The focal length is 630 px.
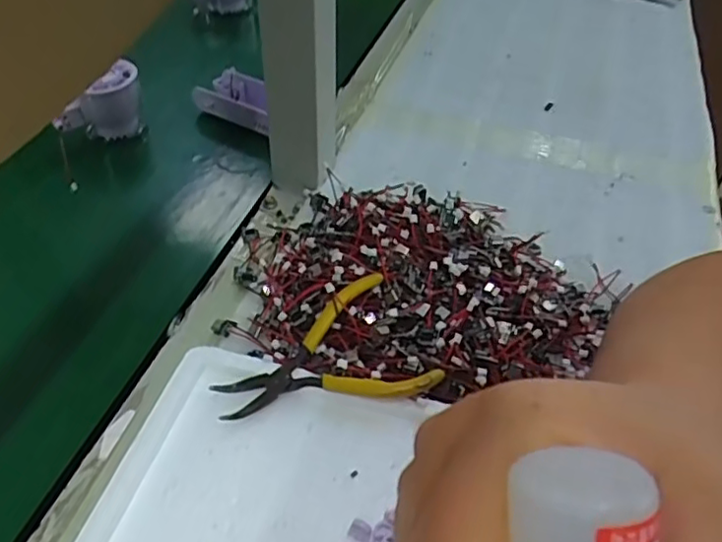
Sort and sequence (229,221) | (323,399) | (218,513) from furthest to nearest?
1. (229,221)
2. (323,399)
3. (218,513)

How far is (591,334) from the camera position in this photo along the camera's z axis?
0.38 metres

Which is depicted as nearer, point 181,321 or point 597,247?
point 181,321

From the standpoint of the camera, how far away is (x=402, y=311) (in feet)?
1.21

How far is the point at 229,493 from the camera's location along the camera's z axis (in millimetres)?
307

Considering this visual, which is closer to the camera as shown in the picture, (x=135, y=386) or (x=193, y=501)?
(x=193, y=501)

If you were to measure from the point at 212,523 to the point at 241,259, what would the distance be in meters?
0.19

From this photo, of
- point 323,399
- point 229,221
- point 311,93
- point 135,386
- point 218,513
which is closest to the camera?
point 218,513

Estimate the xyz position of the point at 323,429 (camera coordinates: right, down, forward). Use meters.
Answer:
(-0.020, 0.083, 0.334)

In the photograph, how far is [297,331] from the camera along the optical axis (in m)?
0.38

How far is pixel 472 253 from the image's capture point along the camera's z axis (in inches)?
15.23

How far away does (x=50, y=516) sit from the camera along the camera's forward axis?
0.32 meters

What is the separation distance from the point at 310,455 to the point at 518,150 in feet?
1.04

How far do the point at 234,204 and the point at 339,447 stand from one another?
245mm

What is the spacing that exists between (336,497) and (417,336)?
9.8 cm

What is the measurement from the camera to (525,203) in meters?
0.49

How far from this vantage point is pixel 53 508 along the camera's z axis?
1.046 ft

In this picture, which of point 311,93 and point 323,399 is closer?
point 323,399

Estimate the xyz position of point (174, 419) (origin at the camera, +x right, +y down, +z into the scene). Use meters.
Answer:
(-0.097, 0.077, 0.332)

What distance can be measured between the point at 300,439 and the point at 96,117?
363 millimetres

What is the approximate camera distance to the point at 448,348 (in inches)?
14.01

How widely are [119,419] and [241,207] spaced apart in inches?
7.81

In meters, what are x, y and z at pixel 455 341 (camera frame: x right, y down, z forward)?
(0.053, 0.039, 0.353)
